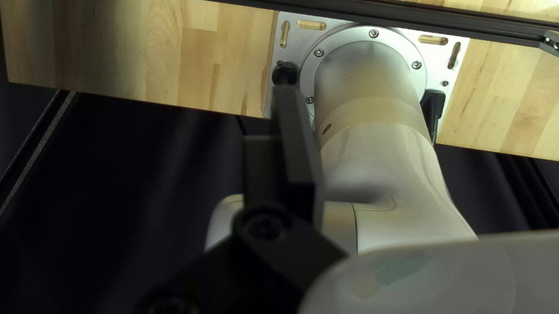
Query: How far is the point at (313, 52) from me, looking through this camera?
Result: about 60.3 centimetres
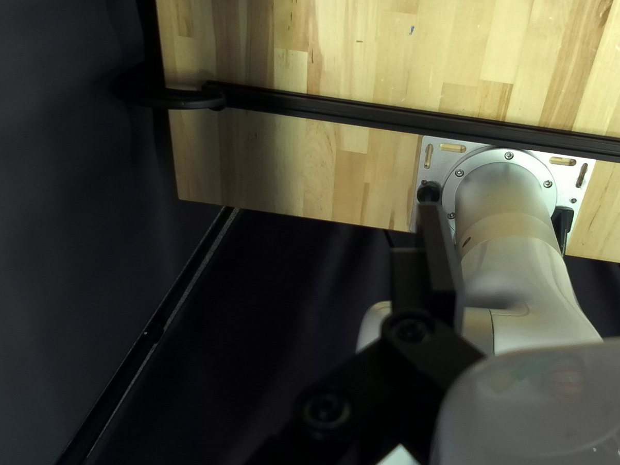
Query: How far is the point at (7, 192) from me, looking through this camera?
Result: about 53.3 centimetres
